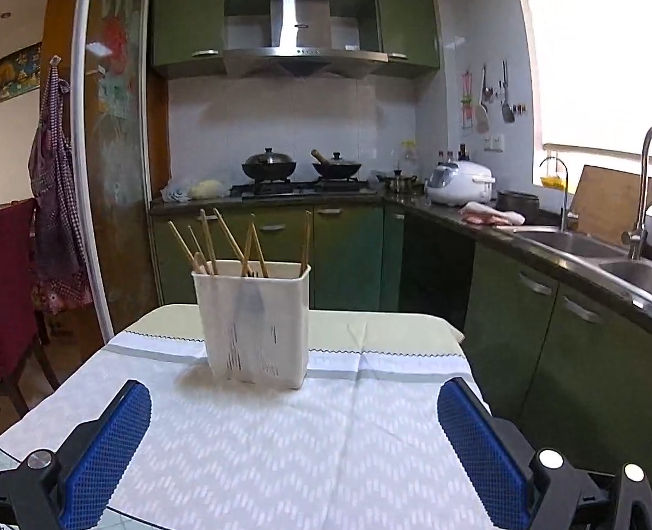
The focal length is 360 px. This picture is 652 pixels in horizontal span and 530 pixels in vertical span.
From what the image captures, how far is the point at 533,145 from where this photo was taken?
1.421m

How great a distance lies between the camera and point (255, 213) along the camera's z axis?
1844 mm

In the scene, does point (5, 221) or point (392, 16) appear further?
point (392, 16)

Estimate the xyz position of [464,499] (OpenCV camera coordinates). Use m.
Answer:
(0.141, 0.222, 0.269)

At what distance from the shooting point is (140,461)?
0.302 m

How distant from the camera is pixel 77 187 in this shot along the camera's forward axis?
0.952 meters

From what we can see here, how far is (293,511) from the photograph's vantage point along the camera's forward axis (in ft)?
0.871

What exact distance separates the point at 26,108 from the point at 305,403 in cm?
295.8

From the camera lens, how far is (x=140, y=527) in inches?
8.73

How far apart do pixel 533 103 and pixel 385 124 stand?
119.3cm

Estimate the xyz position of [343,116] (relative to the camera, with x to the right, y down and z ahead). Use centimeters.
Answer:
(13.5, -102.6, 230.5)

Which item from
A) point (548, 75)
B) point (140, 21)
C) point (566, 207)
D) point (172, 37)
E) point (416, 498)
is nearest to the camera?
point (416, 498)

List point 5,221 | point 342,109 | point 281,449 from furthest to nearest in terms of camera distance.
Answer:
point 342,109 > point 5,221 > point 281,449

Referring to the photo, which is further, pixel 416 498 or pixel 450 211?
pixel 450 211

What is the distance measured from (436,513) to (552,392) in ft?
2.278

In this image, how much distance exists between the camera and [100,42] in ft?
3.343

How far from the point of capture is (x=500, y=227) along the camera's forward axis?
3.725ft

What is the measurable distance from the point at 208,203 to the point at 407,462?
1.718 meters

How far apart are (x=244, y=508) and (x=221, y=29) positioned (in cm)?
217.1

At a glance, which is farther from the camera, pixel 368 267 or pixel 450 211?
pixel 368 267

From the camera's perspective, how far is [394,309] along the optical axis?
190.6cm

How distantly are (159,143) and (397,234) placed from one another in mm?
1496

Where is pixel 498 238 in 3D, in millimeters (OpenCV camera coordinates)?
(530, -87, 995)
